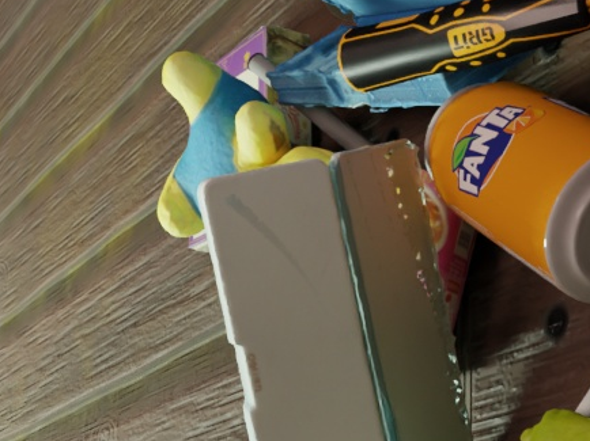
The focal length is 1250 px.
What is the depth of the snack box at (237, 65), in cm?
97.9
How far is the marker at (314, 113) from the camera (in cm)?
87.6
